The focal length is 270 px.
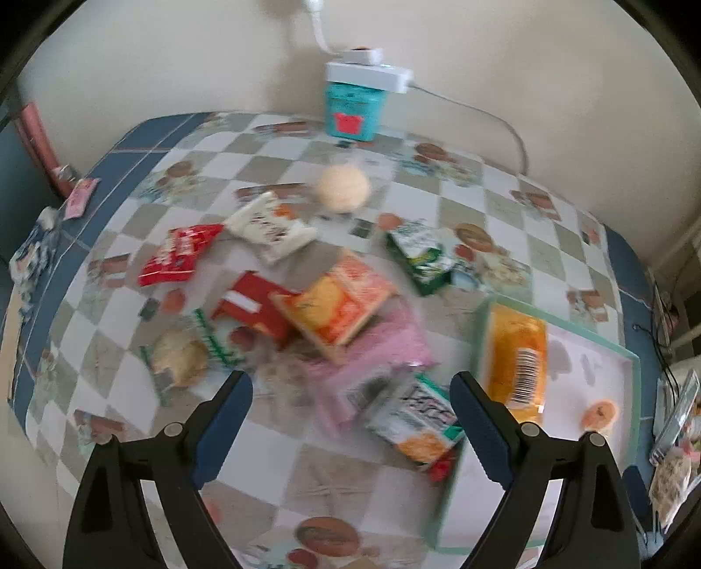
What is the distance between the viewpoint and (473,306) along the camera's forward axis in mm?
250

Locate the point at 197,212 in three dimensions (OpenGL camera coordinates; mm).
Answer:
(-187, 109, -282)

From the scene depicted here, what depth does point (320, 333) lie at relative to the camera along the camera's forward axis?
0.179 m

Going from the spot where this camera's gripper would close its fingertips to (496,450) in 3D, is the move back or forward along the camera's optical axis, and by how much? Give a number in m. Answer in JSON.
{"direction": "back", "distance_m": 0.065}

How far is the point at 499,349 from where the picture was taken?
20.8cm

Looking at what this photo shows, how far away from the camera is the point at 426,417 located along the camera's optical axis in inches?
6.36

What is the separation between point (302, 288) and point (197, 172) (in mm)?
259

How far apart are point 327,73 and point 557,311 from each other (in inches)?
17.21

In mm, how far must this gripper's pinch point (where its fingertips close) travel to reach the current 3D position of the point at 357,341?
61

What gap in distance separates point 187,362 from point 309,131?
0.375m

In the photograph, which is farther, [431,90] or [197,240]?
[431,90]

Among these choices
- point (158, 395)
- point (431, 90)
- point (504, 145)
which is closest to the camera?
point (158, 395)

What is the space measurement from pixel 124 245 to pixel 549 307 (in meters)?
0.537

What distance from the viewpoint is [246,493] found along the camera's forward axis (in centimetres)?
16.3

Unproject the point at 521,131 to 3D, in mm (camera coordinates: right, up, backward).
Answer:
(279, 274, -306)

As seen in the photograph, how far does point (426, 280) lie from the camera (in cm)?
23.3

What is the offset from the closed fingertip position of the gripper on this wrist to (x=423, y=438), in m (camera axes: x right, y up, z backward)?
(0.051, -0.060, -0.033)

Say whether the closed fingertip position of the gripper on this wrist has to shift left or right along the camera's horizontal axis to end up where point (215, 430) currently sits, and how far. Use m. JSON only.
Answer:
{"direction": "left", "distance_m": 0.042}

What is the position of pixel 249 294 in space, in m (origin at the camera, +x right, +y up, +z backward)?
(-0.081, 0.005, -0.210)

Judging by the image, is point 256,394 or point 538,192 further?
point 538,192

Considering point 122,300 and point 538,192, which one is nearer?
point 122,300

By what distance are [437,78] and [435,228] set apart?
25.0 centimetres

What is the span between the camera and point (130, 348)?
203 millimetres

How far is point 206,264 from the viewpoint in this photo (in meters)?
0.251

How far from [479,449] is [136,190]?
499 millimetres

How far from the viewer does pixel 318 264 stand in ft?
0.848

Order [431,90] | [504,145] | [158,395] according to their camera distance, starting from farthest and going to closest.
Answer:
[504,145] > [431,90] > [158,395]
